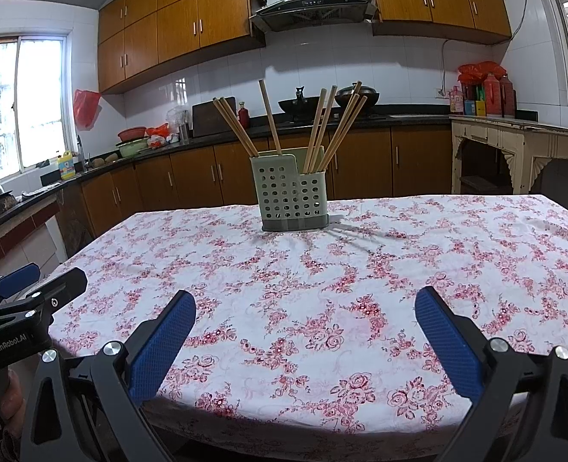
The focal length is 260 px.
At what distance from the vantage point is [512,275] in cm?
25.8

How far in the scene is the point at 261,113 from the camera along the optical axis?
6.717 feet

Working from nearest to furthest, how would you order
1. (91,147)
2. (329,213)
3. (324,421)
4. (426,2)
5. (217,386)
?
(324,421) < (217,386) < (329,213) < (426,2) < (91,147)

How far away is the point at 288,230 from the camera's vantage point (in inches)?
19.70

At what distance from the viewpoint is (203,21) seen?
146.0cm

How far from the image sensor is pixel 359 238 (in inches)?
17.10

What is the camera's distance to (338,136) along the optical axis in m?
0.40

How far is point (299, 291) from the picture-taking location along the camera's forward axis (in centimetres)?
33.1

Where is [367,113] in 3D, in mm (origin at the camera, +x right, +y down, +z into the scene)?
(568, -809, 1642)

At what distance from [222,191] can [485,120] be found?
1631 millimetres

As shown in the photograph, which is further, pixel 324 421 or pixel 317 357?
pixel 317 357

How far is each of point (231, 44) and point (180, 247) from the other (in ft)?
6.03

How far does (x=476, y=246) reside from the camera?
1.117 ft

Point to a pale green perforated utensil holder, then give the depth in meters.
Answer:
[292,194], 0.470 meters

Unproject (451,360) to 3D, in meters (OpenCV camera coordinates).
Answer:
(0.057, 0.047, 0.070)

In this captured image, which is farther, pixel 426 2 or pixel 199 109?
pixel 199 109

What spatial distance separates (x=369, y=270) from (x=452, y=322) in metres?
0.28

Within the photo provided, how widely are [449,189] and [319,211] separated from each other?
1437mm

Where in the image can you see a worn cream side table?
[534,151]
